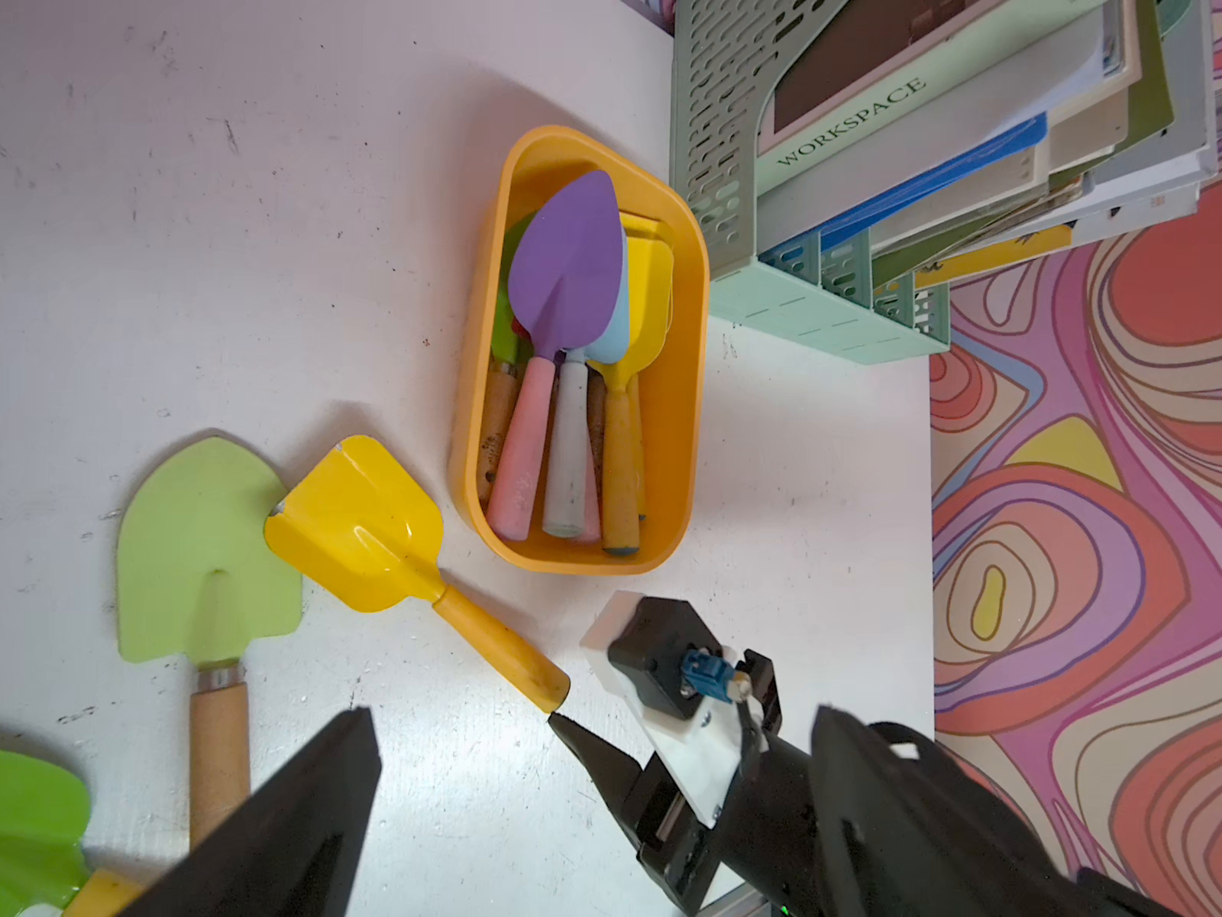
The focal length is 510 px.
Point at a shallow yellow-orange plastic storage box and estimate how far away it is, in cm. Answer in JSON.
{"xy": [554, 154], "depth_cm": 31.6}
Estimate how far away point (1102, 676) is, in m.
0.596
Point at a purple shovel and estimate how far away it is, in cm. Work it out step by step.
Position in the image: (564, 278)
Endpoints: (512, 540), (585, 175)
Span in pixels = sqrt((585 - 512)**2 + (540 - 175)**2) = 372 px
Physical span ~ 21.2 cm
Depth = focal length * physical span / span in pixels = 510 * 21.2 / 372 = 29.1 cm
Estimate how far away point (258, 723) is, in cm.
26.3
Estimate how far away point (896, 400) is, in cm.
65.4
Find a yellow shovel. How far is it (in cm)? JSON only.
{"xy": [355, 526], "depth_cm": 28.3}
